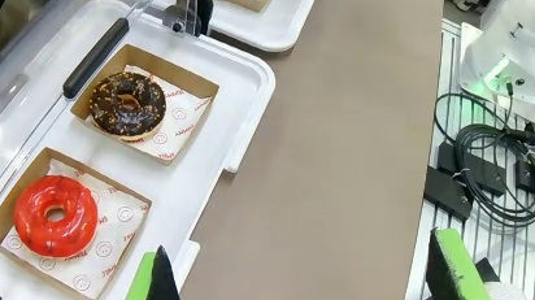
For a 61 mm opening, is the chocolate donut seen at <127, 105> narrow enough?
no
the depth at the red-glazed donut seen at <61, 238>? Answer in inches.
17.3 in
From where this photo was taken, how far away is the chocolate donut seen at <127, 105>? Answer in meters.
0.556 m
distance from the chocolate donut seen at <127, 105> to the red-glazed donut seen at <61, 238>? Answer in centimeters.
18.4 cm
